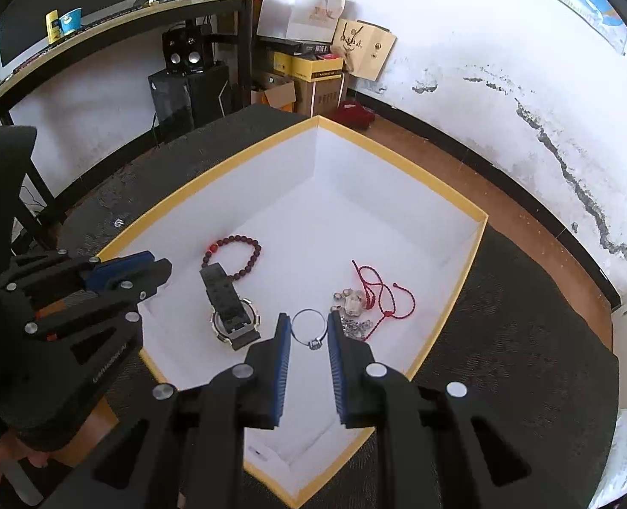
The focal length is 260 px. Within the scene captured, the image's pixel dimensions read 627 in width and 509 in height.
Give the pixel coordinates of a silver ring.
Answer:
[306, 328]

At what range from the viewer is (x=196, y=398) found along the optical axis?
0.068 metres

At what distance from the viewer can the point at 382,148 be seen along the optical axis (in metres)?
0.278

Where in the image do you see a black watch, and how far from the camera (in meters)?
(231, 315), 0.207 meters

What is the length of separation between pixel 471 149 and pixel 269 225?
143.5 cm

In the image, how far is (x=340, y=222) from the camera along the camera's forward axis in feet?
1.128

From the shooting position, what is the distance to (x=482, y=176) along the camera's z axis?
126.4 centimetres

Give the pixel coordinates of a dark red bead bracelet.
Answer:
(233, 257)

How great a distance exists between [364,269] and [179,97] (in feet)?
3.300

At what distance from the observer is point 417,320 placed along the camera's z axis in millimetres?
269

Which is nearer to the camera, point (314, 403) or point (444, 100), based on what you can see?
point (314, 403)

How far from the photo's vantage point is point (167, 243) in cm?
23.6

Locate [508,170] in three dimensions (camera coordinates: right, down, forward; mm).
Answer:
(1109, -482, 1125)

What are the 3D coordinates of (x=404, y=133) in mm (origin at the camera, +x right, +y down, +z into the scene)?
(549, -733, 1391)

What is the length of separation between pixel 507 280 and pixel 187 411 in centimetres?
43.2

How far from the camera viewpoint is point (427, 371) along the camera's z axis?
0.247 metres

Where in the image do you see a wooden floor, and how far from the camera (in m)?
(521, 217), 1.122 m

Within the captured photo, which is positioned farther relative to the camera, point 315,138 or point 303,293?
point 315,138

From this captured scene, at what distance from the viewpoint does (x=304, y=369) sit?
24.0 cm

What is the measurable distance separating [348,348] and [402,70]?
1.617m

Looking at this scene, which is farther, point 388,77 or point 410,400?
point 388,77
